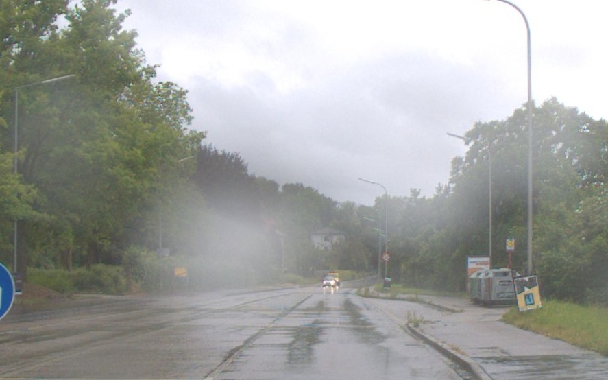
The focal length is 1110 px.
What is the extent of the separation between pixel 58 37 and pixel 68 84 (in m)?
3.98

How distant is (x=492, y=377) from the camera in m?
15.1

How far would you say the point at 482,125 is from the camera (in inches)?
2891

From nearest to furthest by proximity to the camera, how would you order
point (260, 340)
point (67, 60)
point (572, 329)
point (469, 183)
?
1. point (572, 329)
2. point (260, 340)
3. point (67, 60)
4. point (469, 183)

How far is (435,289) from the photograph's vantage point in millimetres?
76085

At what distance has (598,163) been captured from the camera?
68.4m

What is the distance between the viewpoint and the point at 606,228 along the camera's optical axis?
44.5 m

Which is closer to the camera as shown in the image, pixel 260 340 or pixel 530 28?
pixel 260 340

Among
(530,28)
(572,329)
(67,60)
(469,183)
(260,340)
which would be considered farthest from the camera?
(469,183)

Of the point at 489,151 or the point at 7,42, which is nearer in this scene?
the point at 7,42

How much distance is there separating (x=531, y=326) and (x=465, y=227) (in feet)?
155

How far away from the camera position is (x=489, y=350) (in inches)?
734

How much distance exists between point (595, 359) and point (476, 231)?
56.6 meters

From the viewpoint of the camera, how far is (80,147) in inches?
1949

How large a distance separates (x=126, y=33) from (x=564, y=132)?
3138 cm

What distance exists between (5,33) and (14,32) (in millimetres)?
4970

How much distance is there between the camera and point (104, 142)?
54.5 meters

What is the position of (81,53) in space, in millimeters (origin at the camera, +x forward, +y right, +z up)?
(50417, -9924, 5764)

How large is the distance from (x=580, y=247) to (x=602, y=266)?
4.44ft

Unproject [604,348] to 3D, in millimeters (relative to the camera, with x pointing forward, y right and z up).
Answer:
(17763, 4911, -2452)

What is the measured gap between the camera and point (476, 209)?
71688 millimetres

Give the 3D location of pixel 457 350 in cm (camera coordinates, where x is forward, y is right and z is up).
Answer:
(1922, 270, -268)

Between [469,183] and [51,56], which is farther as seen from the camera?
[469,183]
